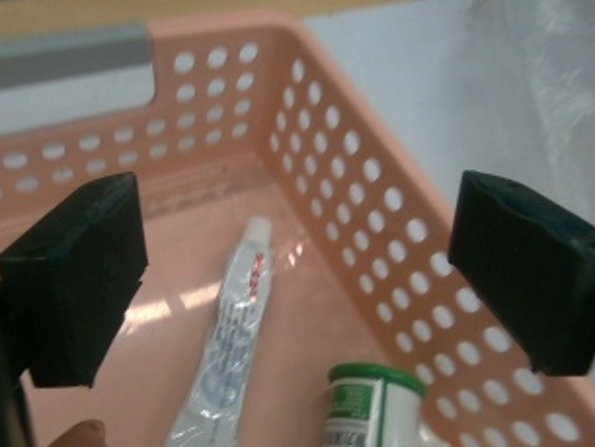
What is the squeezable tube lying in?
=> A pink basket with holes
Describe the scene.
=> A pink plastic basket with rows of round holes and a grey handle sits on a pale surface. Inside it are a white tube with red lettering and a white container with a green lid. Two black gripper fingers reach in from the left and right sides of the view.
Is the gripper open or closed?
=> Open
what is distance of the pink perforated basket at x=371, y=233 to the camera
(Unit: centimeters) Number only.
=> 18
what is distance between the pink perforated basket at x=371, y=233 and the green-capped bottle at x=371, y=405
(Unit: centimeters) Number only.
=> 7
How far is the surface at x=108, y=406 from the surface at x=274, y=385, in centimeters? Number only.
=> 7
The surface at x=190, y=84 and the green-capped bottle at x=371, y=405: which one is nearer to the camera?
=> green-capped bottle at x=371, y=405
